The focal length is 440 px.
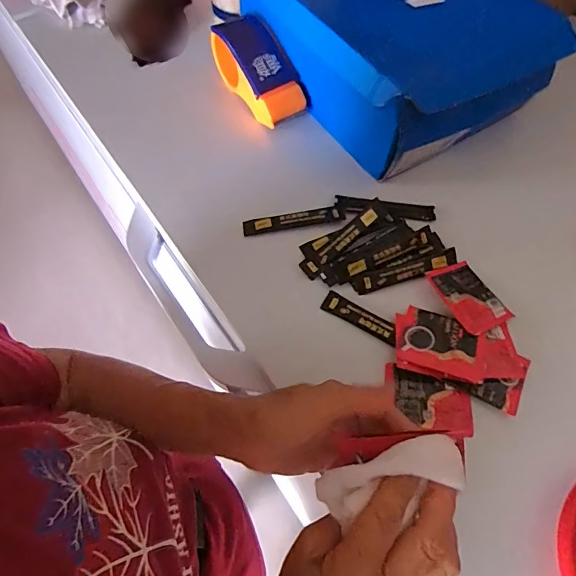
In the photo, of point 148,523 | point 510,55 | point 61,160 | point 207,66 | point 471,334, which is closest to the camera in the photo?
point 148,523

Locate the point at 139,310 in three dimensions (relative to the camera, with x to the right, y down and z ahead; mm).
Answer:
(-560, 85, 1672)

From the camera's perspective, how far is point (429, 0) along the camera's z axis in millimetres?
522

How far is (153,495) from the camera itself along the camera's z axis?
0.320 m

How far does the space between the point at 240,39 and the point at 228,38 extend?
0.65 inches

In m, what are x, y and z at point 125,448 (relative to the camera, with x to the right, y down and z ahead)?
(-0.120, 0.118, 0.326)

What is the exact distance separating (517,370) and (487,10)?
411 millimetres

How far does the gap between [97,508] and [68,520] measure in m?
0.025

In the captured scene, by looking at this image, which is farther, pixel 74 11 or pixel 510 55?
pixel 74 11

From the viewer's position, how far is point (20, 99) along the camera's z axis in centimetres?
143.6

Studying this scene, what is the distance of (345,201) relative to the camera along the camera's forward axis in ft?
1.698

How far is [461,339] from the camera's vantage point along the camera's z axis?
1.393 ft

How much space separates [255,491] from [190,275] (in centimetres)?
93.9

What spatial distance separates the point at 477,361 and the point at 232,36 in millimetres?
496

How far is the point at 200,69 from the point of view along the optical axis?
25.57 inches

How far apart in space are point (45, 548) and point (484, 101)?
0.534 m

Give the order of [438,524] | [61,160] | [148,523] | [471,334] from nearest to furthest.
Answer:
[438,524] < [148,523] < [471,334] < [61,160]

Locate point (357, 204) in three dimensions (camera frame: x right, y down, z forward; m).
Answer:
(0.080, -0.097, 0.516)

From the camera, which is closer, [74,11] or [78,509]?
[78,509]

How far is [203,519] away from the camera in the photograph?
0.413 meters

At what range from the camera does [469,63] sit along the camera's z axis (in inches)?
18.60

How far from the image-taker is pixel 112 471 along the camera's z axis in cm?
30.1

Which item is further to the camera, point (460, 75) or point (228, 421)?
point (460, 75)
